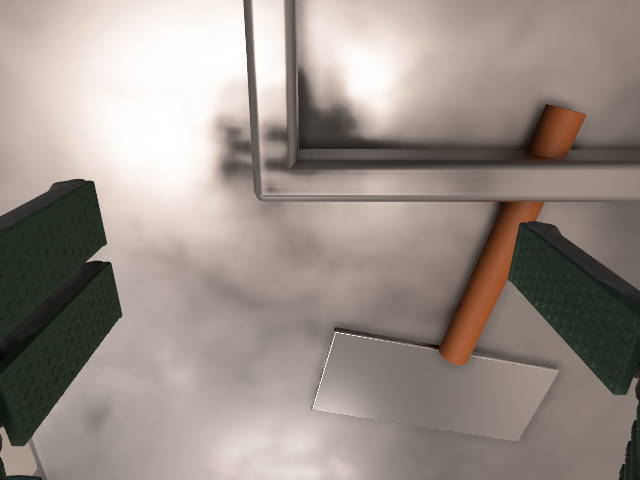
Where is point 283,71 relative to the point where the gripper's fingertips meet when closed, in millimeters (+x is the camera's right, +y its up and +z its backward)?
(-15, 88, -37)

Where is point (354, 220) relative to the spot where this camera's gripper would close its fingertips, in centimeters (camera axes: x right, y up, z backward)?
(2.5, 1.8, -10.8)

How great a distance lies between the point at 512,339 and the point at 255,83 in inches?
10.24

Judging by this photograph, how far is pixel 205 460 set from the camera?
0.372 metres

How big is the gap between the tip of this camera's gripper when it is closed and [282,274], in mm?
127

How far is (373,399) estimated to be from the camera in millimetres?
340

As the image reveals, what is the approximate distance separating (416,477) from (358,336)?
0.562ft

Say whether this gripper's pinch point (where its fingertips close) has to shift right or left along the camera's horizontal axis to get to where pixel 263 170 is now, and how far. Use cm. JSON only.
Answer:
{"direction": "left", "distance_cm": 2.8}

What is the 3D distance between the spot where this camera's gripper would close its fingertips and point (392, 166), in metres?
0.085

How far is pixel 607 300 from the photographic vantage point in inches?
4.83

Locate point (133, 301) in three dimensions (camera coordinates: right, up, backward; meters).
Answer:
(-0.132, -0.044, -0.305)

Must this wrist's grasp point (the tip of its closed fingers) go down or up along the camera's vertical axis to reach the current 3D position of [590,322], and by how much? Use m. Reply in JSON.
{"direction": "down", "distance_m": 0.020}

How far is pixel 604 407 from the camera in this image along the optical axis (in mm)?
358

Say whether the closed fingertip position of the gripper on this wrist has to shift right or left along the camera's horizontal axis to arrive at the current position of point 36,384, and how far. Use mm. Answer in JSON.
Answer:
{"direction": "left", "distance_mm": 82}

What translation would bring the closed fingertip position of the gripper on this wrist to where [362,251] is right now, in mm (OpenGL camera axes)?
(31, -3, -117)

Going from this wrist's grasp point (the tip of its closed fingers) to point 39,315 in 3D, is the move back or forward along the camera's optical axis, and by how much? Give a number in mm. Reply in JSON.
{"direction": "back", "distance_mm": 37}

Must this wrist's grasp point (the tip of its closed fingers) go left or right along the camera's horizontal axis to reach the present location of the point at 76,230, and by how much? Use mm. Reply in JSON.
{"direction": "left", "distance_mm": 82}

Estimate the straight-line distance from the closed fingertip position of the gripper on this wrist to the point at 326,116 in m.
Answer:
0.112

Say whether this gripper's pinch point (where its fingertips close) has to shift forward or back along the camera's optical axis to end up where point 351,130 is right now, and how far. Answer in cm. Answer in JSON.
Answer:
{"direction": "forward", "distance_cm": 8.4}

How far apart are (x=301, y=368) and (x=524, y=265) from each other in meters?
0.209
